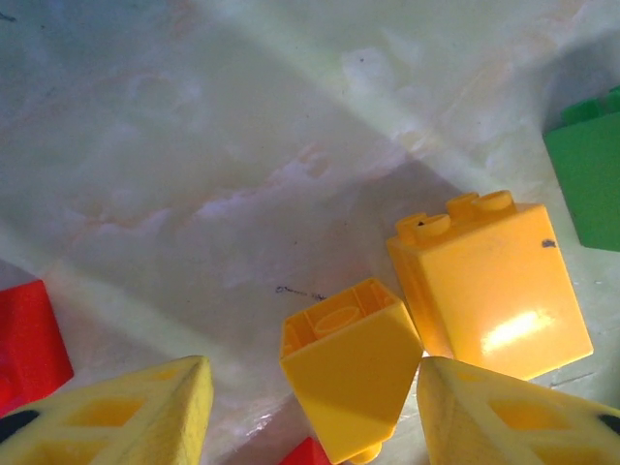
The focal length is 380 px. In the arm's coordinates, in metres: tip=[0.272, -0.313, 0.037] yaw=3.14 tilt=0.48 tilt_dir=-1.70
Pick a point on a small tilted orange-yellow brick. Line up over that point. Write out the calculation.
Small tilted orange-yellow brick: pixel (344, 373)
Spot straight below the gripper: (314, 351)
Error right in the image ≈ 0.007 m
Error up in the image ≈ -0.003 m
Image right, in the arm's axes = (cos(yaw), sin(yaw)) = (cos(3.14), sin(3.14)) = (-1.000, 0.002)
Image up, in the arm's axes = (-sin(yaw), cos(yaw)) = (-0.002, -1.000)
Move = error right × image right + error up × image up = 0.007 × (-1.000, 0.002) + (-0.003) × (-0.002, -1.000) = (-0.007, 0.003) m
Target = tip + move = (0.272, -0.313) + (-0.007, 0.003) = (0.265, -0.310) m
Distance to move = √((-0.007)² + 0.003²) = 0.008 m
Lined up already (within 0.02 m)? 0.008 < 0.02, so yes
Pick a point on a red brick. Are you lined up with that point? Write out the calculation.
Red brick: pixel (29, 339)
Spot straight below the gripper: (314, 351)
Error right in the image ≈ -0.077 m
Error up in the image ≈ 0.000 m
Image right, in the arm's axes = (cos(yaw), sin(yaw)) = (cos(3.14), sin(3.14)) = (-1.000, 0.002)
Image up, in the arm's axes = (-sin(yaw), cos(yaw)) = (-0.002, -1.000)
Move = error right × image right + error up × image up = -0.077 × (-1.000, 0.002) + 0.000 × (-0.002, -1.000) = (0.077, 0.000) m
Target = tip + move = (0.272, -0.313) + (0.077, 0.000) = (0.349, -0.313) m
Distance to move = √(0.077² + 0.000²) = 0.077 m
Lined up (within 0.02 m)? 0.077 ≥ 0.02, so no
